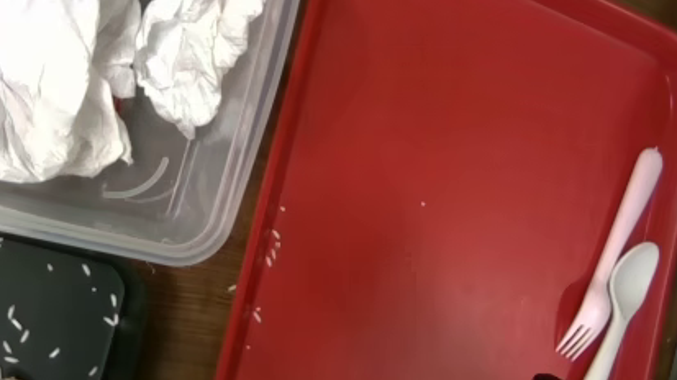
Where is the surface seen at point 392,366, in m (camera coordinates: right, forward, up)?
(0.032, 0.324, -0.107)

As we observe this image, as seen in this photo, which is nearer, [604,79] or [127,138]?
[127,138]

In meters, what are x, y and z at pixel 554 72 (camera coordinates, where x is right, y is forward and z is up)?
(0.142, 0.378, 0.078)

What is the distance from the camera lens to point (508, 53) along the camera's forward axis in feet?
1.193

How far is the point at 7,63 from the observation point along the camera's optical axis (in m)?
0.212

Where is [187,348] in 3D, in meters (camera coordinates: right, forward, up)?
(-0.082, 0.279, -0.086)

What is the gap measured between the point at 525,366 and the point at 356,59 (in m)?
0.227

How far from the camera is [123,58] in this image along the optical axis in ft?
0.815

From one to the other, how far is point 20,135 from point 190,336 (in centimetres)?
13.5

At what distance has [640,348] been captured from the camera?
389 millimetres

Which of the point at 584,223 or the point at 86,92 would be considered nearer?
the point at 86,92

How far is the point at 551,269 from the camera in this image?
0.373 metres

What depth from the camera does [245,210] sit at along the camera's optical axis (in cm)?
29.1

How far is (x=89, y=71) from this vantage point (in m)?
0.224

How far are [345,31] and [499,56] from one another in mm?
108

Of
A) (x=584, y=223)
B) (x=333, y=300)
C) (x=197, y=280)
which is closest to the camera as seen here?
(x=197, y=280)

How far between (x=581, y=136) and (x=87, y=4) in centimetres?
32.0

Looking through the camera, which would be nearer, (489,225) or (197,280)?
(197,280)

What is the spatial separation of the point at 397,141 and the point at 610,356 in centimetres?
20.8

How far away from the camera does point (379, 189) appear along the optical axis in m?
0.324

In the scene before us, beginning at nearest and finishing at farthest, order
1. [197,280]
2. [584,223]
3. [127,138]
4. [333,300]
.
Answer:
[127,138] → [197,280] → [333,300] → [584,223]

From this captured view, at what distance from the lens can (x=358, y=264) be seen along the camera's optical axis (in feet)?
1.041

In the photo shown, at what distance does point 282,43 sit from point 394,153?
0.144 metres
